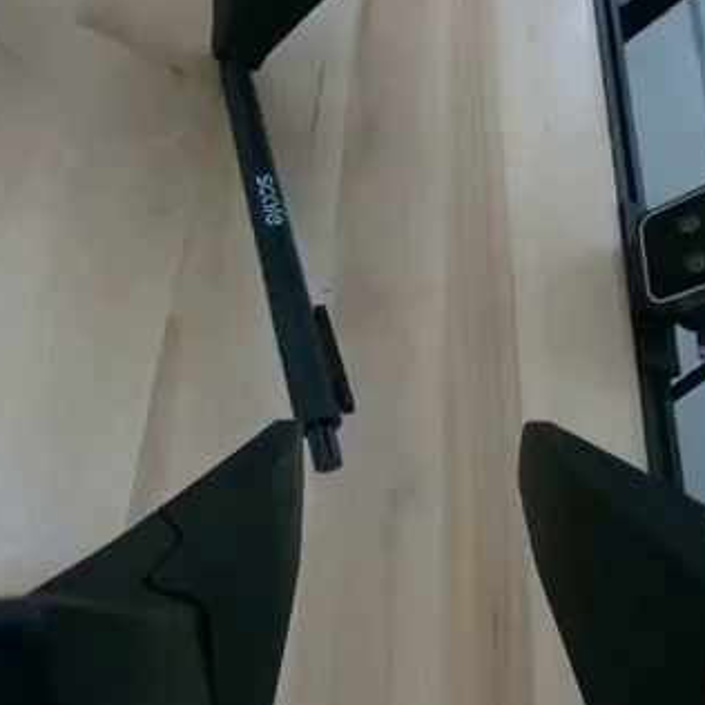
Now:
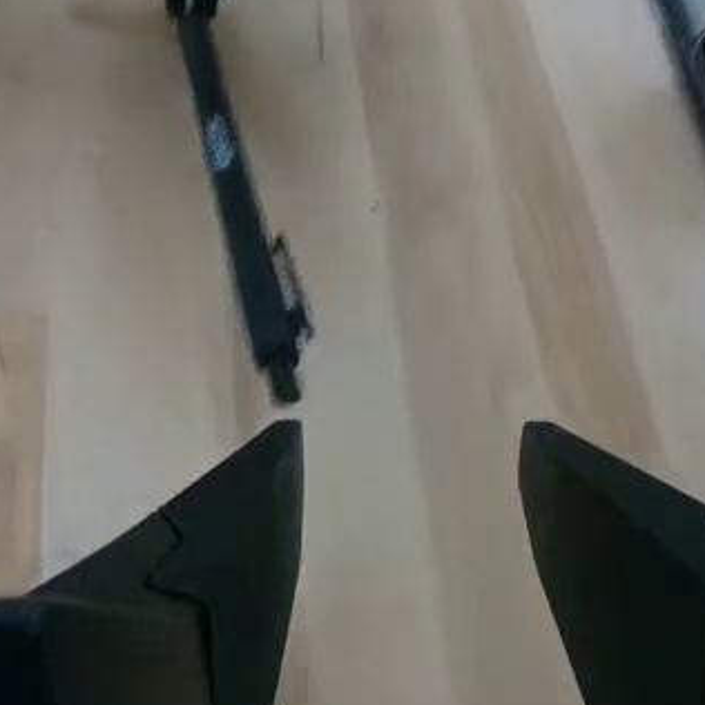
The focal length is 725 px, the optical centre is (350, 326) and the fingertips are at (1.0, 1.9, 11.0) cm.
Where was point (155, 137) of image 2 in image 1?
[136, 165]
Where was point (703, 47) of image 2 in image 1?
[646, 228]
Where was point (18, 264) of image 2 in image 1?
out of view
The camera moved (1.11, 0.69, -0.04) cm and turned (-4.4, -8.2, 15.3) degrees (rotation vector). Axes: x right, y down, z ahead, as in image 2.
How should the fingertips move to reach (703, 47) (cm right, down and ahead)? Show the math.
Match in image 1: (646, 228)
Lens distortion: small, but there's too little parallax to triangulate reliably
Depth by eye ≈ 27.4 cm
Right of the camera ≈ 13.5 cm
Down from the camera ≈ -10.7 cm
From the fingertips = (right, down, depth) - fingertips = (13.5, -10.7, 27.4) - (1.0, 1.9, 11.0) = (12.5, -12.6, 16.4) cm
Would closing now pinch that exact spot? no
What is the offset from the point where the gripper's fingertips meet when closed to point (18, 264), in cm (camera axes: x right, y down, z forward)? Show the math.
Match in image 1: out of view, so can't triangulate
Depth by eye ≈ 17.5 cm
Right of the camera = (x - centre x) × depth / focal length = (18 - 350) × 17.5 / 725 = -8.0 cm
Down from the camera = (y - centre y) × depth / focal length = (264 - 326) × 17.5 / 725 = -1.5 cm
From the fingertips = (right, down, depth) - fingertips = (-8.0, -1.5, 17.5) - (1.0, 1.9, 11.0) = (-9.0, -3.4, 6.5) cm
Would closing now pinch that exact spot? no
